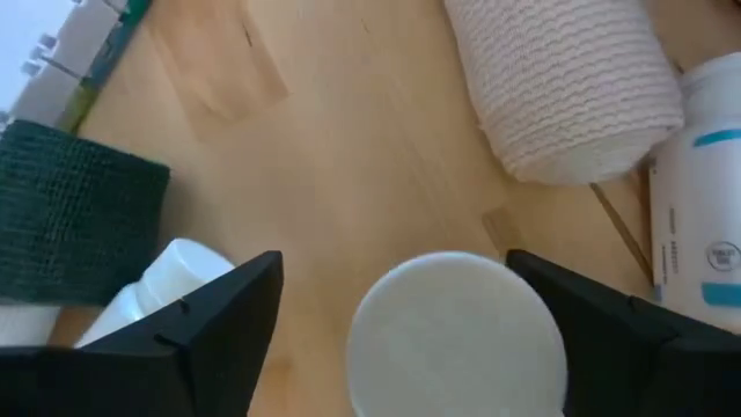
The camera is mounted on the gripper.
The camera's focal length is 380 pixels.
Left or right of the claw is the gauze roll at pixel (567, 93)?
Relative to my fingers, the gauze roll at pixel (567, 93) is on my right.
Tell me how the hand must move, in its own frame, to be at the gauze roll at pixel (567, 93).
The hand-frame displacement from the fingertips to the gauze roll at pixel (567, 93) is 47mm to the right, 49mm up and 16mm forward.
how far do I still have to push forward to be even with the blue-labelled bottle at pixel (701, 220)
The remaining forward travel before the fingers are even with the blue-labelled bottle at pixel (701, 220) is 8mm.
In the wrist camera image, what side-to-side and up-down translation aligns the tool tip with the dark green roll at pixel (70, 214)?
The alignment correction needed for the dark green roll at pixel (70, 214) in the end effector's frame is 103mm to the left and 14mm up.
